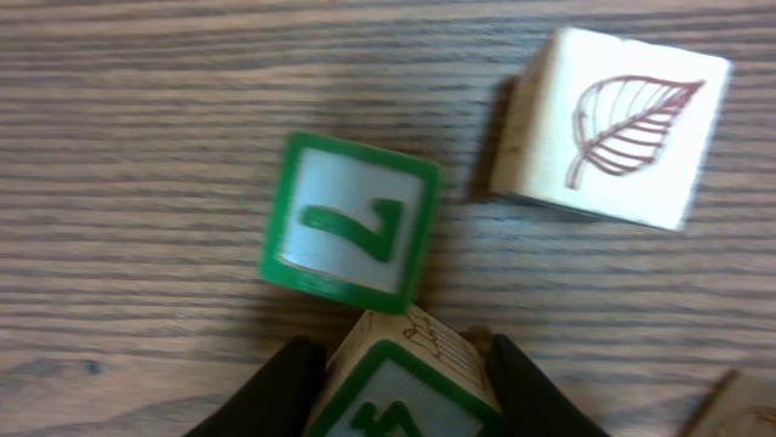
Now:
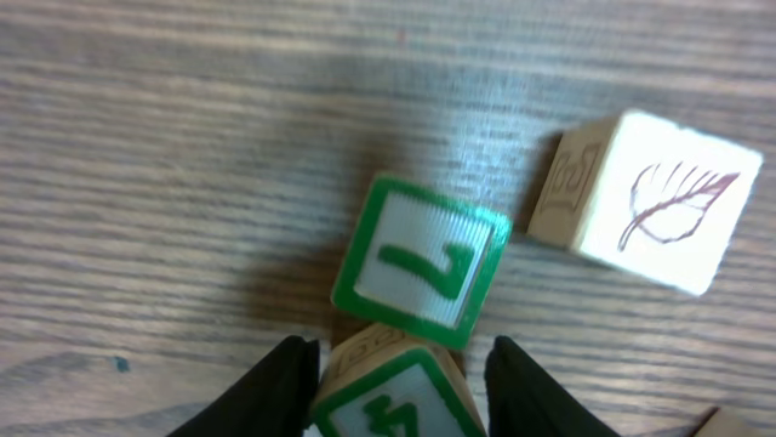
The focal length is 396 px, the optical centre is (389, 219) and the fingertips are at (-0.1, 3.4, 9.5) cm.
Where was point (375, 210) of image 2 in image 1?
[291, 170]
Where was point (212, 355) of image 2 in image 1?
[178, 350]
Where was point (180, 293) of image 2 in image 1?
[140, 289]
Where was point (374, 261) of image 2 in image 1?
[296, 225]
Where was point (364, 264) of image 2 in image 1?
[286, 228]
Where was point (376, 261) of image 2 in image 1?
[299, 225]
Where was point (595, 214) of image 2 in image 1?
[537, 152]
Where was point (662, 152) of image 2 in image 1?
[606, 69]
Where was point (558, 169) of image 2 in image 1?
[510, 115]
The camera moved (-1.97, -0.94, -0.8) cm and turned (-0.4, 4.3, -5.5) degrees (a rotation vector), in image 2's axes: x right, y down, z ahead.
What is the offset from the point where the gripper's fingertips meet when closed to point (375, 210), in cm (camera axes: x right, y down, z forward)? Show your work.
Same point in image 1: (291, 170)
Lens distortion: small
With the camera's turn undone = (291, 170) rotated by (0.4, -4.3, 5.5) degrees = (264, 155)
Shift in x = 264 - 375 = -111 px
Pixels from centre = 264 - 389 = -125 px
Depth = (focal length × move right - pixels from centre × move ahead) / shift = (396 × (-1.97) - (-125) × (-0.8)) / (-111) = (-780.12 - 100) / (-111) = -880.12 / (-111) = 7.9 cm
Right of the camera = (x - centre x) × depth / focal length = (375 - 389) × 7.9 / 396 = -0.3 cm
Down from the camera = (y - centre y) × depth / focal length = (210 - 219) × 7.9 / 396 = -0.2 cm
Offset = (right, down, depth) - fingertips = (-0.3, -0.2, 7.9) - (-0.1, 3.4, 9.5) = (-0.2, -3.6, -1.6) cm
Between the fingers? no
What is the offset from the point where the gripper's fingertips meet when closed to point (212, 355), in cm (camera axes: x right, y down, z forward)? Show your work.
Same point in image 1: (178, 350)
Lens distortion: small
With the camera's turn undone = (178, 350) rotated by (0.4, -4.3, 5.5) degrees = (127, 330)
Shift in x = 127 - 212 = -85 px
Pixels from centre = 127 - 389 = -262 px
Depth = (focal length × move right - pixels from centre × move ahead) / shift = (396 × (-1.97) - (-262) × (-0.8)) / (-85) = (-780.12 - 209.6) / (-85) = -989.72 / (-85) = 11.6 cm
Right of the camera = (x - centre x) × depth / focal length = (212 - 389) × 11.6 / 396 = -5.2 cm
Down from the camera = (y - centre y) × depth / focal length = (355 - 219) × 11.6 / 396 = 4.0 cm
Offset = (right, down, depth) - fingertips = (-5.2, 4.0, 11.6) - (-0.1, 3.4, 9.5) = (-5.1, 0.6, 2.1) cm
Between the fingers? no
